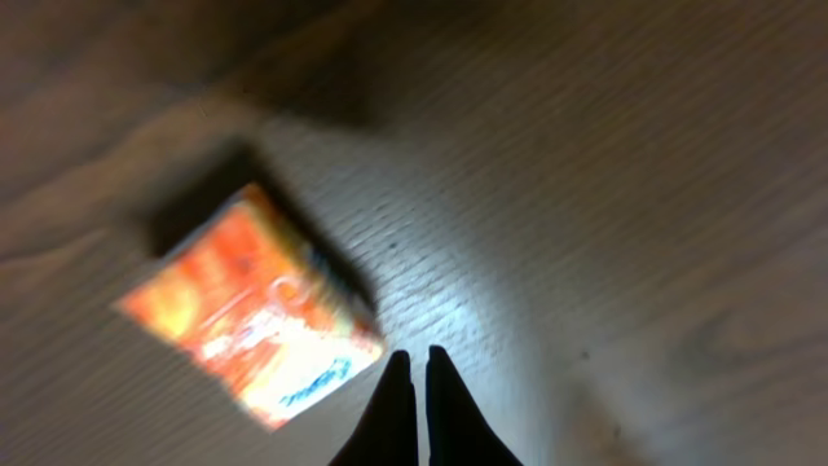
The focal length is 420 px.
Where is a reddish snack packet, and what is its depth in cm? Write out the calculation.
Position in the image: (239, 302)
Opposite edges: (185, 244), (325, 395)
Apparent size = √((325 − 185)² + (395 − 244)²) = 206 px
Actual size ≈ 7.2 cm
Depth = focal length × actual size ÷ apparent size = 420 × 7.2 ÷ 206 = 14.7 cm
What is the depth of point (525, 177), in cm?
16.2
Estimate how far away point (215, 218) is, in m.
0.138
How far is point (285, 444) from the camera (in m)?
0.195
